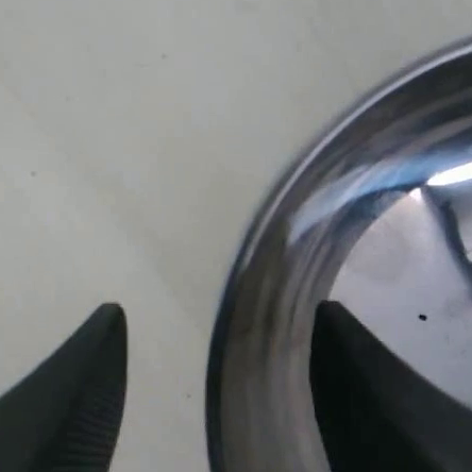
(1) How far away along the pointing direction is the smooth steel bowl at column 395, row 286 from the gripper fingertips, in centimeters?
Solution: about 3.3 cm
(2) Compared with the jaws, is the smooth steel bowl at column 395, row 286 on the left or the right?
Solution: right
